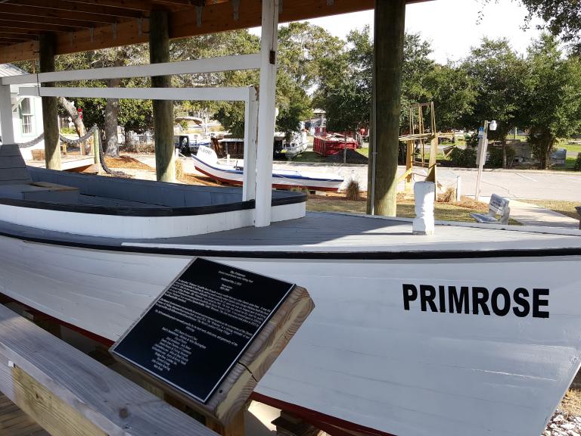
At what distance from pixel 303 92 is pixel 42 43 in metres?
25.9

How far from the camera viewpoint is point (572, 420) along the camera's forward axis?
450 centimetres

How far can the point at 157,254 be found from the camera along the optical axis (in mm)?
3582

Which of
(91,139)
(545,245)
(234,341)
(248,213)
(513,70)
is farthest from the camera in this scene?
(513,70)

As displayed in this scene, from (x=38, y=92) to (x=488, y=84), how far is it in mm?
27918

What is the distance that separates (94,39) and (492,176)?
62.4 feet

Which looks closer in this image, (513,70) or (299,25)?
(513,70)

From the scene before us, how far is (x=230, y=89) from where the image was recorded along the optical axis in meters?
4.06

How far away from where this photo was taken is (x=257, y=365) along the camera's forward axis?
2014 mm

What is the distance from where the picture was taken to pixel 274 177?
1775 cm

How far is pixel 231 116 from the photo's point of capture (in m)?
32.1

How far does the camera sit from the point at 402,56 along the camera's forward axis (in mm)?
6051

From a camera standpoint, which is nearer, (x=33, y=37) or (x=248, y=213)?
(x=248, y=213)

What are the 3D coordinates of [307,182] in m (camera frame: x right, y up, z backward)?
(0.54, 1.16, -17.69)

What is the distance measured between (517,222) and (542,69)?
19073 mm

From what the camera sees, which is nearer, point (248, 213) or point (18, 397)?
point (18, 397)

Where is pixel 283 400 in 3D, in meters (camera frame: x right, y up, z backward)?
(-0.05, -1.19, -3.58)

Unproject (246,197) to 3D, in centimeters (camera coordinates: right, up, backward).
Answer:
(-36, 16, -436)

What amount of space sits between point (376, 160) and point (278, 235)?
8.82 feet

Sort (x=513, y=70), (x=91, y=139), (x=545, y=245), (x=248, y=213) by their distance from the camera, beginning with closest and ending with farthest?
(x=545, y=245) → (x=248, y=213) → (x=91, y=139) → (x=513, y=70)

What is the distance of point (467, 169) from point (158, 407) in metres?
27.3

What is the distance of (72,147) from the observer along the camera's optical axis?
99.7ft

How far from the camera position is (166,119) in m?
8.19
